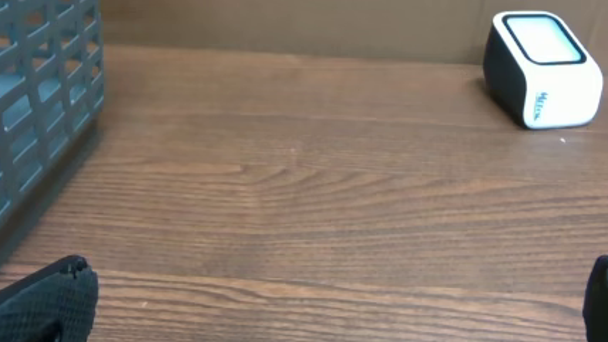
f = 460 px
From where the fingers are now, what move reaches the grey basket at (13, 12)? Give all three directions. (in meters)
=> 0.185 left / 0.012 up / 0.194 forward
